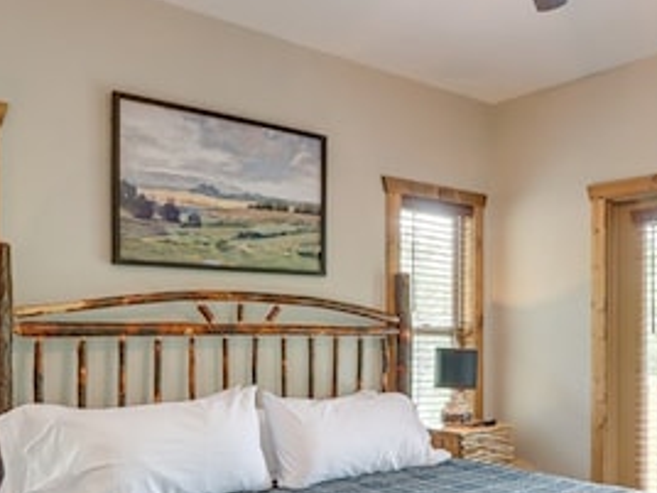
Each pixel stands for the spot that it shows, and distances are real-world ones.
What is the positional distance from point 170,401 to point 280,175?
1.22 m

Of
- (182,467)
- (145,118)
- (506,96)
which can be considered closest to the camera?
(182,467)

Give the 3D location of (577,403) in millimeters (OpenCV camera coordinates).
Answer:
(1422, 892, 4002)

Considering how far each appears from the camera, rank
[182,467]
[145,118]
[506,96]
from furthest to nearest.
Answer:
[506,96], [145,118], [182,467]

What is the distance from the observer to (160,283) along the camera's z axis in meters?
3.51

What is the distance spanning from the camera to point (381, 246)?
4193 mm

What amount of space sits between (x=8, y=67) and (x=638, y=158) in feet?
9.58

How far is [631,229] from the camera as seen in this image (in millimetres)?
3908

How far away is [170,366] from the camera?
3.47 m

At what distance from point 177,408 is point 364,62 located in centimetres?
216

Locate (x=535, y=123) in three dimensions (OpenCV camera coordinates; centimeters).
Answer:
(127, -74, 449)

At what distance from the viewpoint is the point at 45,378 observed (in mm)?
3210

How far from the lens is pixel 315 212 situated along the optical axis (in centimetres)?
396

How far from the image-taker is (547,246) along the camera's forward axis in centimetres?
431

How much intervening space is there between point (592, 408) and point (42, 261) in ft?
9.16

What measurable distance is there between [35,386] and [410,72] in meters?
2.53

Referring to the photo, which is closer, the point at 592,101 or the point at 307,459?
the point at 307,459

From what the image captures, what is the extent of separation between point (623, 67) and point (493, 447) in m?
2.19

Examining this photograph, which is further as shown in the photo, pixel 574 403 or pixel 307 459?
pixel 574 403

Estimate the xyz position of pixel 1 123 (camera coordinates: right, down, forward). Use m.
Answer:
(-1.22, -0.44, 3.22)

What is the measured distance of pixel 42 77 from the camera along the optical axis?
11.0ft

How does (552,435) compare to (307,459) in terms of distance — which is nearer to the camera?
(307,459)

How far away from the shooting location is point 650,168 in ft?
12.3
